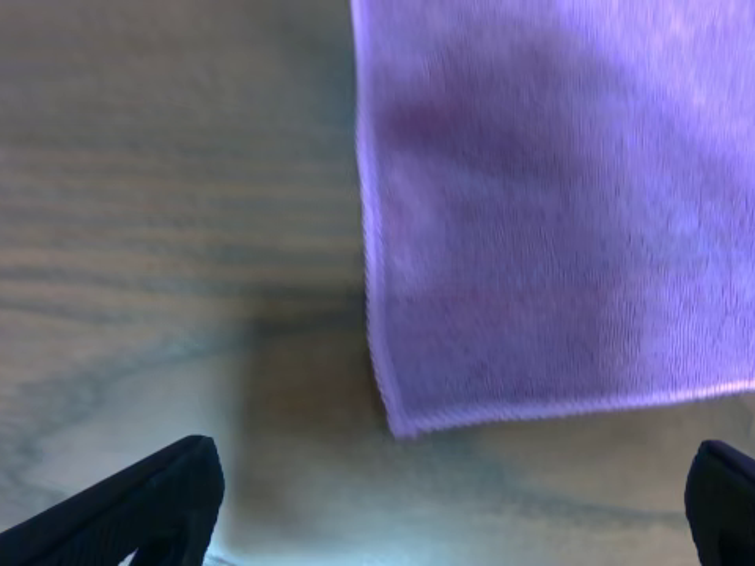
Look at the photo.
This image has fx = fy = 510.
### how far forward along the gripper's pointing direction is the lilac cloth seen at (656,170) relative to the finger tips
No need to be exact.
9 cm

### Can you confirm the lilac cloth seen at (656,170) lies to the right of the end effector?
yes

